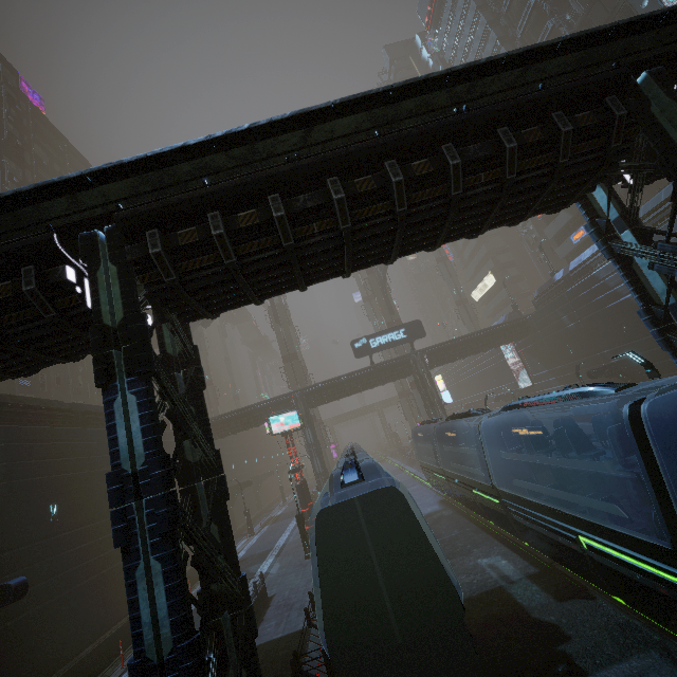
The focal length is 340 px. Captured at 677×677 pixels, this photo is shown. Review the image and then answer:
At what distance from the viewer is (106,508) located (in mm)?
22531

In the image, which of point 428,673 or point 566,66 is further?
point 566,66

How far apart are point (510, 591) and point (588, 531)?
580 centimetres

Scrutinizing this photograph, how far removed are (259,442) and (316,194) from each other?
63042 millimetres

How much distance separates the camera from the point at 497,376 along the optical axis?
48.5 m

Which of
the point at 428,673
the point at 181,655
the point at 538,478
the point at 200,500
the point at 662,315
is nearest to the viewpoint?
the point at 181,655

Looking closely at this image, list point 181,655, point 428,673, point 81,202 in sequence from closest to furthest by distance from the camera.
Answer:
point 181,655 < point 428,673 < point 81,202

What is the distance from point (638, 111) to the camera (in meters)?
7.84

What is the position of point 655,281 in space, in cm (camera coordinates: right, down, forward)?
(928, -166, 991)

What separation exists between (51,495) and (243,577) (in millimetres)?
17817

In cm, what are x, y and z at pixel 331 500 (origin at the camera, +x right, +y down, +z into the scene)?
(-68, 1602, 3341)

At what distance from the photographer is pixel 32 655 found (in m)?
15.5

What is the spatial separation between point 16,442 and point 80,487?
16.4ft

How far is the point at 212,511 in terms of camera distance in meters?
7.84

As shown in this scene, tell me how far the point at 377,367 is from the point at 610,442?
30.5 metres

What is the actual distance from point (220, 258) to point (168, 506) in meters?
4.97

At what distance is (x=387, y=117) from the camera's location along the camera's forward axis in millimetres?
7508

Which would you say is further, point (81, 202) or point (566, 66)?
point (566, 66)

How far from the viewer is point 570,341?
1270 inches

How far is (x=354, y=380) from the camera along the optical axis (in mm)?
36344

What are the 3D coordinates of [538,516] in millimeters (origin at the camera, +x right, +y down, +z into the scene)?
(6505, 5784, 10984)

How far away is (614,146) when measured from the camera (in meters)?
7.96

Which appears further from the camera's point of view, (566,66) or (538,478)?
(538,478)
